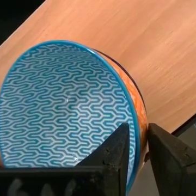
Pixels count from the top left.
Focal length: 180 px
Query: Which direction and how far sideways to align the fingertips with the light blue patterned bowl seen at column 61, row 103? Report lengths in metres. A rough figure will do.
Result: left by 0.06
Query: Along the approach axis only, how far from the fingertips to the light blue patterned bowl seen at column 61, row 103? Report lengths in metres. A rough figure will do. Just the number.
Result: 0.04
